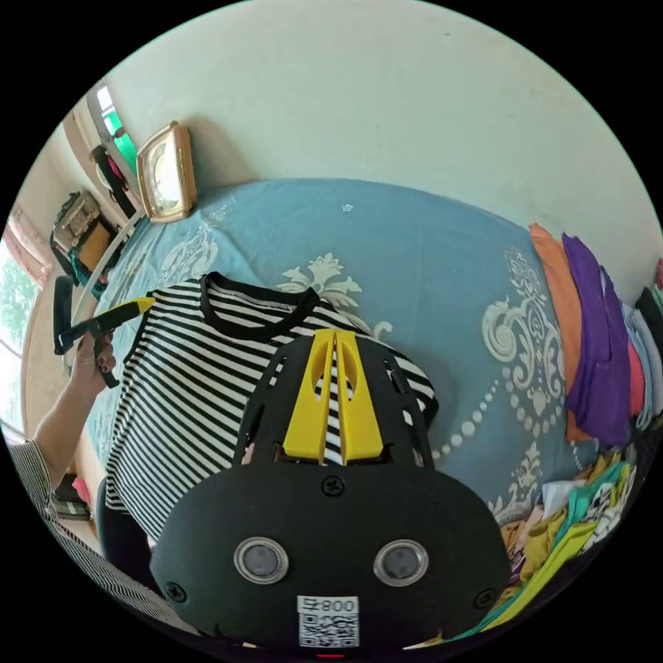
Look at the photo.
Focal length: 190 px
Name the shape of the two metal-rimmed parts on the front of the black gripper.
Round, like circles
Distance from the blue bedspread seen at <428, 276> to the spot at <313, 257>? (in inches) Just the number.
9.8
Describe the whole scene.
A black and white striped top is laid out on a bed with a blue patterned cover, and a hand on the left holds a black and yellow gripper near it. Another black gripper with yellow jaws fills the foreground. Folded and piled clothes in many colours lie along the right side, and a window is at the left edge.
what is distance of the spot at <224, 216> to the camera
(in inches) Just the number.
21.1
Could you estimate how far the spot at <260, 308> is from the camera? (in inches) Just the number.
14.7
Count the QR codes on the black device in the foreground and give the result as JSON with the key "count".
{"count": 1}
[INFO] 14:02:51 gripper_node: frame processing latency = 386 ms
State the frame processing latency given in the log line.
The frame processing latency is 386 ms.
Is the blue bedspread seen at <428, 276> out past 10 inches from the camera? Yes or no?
Yes.
